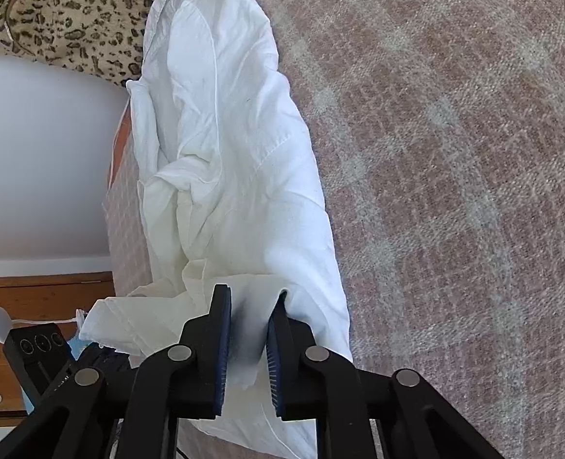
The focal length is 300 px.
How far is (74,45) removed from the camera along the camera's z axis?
298 millimetres

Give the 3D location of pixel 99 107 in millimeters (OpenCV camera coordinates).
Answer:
(-371, -253, 500)

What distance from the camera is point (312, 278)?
128mm

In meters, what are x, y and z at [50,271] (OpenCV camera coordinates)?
(-1.364, 0.267, 1.387)

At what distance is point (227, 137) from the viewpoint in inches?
6.73

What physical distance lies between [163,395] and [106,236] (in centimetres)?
149.8

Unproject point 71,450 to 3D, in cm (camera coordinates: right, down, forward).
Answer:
(-4.1, 4.7, 3.7)

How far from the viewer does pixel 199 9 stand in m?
0.197

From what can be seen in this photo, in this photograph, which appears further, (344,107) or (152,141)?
(152,141)

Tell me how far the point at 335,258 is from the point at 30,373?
292 millimetres

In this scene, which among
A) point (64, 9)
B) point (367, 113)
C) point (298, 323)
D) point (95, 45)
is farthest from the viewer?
point (95, 45)

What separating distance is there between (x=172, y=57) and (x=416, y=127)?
7.45 inches

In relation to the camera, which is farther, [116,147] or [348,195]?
[116,147]

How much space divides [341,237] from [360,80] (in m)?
0.073

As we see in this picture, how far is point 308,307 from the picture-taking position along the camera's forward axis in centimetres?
11.8

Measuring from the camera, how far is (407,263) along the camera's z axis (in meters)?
0.114

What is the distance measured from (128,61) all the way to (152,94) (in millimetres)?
125

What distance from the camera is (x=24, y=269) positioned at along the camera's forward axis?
1.271 m

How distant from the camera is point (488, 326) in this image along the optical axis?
87mm

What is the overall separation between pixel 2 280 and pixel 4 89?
148.2 cm

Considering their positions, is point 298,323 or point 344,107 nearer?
point 298,323

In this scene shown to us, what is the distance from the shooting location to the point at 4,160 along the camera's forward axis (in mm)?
516

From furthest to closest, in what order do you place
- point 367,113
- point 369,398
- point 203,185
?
point 203,185
point 367,113
point 369,398
